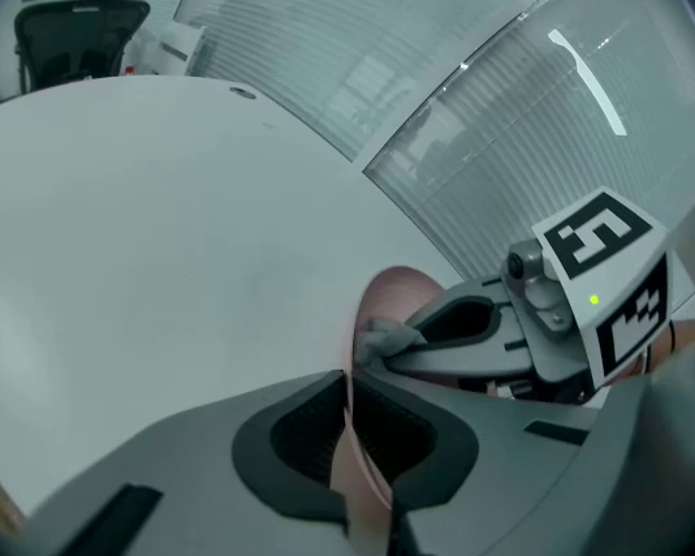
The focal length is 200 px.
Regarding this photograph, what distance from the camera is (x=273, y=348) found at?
0.125 meters

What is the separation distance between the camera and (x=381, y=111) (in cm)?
34.5

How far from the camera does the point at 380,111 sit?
346 millimetres

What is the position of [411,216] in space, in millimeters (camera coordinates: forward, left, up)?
(455, -157, 149)

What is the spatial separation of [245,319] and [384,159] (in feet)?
1.431

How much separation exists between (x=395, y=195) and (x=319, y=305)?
0.377m

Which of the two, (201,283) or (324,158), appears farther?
(324,158)

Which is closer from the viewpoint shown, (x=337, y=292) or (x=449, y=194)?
(x=337, y=292)

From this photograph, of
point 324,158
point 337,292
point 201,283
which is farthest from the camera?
point 324,158

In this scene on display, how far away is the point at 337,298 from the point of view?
0.609 ft

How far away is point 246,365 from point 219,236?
0.101 m

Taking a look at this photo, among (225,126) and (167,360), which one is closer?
(167,360)

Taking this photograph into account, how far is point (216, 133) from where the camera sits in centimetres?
19.6

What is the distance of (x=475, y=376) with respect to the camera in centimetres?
10.3

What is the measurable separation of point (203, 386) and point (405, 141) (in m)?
0.496

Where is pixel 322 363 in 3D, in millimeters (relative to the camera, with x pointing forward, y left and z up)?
(141, 19, -65)

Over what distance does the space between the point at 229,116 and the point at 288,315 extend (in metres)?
0.334

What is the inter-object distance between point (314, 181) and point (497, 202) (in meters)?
0.391

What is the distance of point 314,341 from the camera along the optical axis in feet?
0.483

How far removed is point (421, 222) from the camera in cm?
45.3

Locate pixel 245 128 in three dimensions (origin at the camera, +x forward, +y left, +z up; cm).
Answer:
(24.1, 15.8, 23.3)

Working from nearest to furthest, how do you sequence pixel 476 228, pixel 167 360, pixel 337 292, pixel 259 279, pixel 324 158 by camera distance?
pixel 167 360
pixel 259 279
pixel 337 292
pixel 324 158
pixel 476 228

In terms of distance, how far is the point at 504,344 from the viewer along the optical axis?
0.346 feet
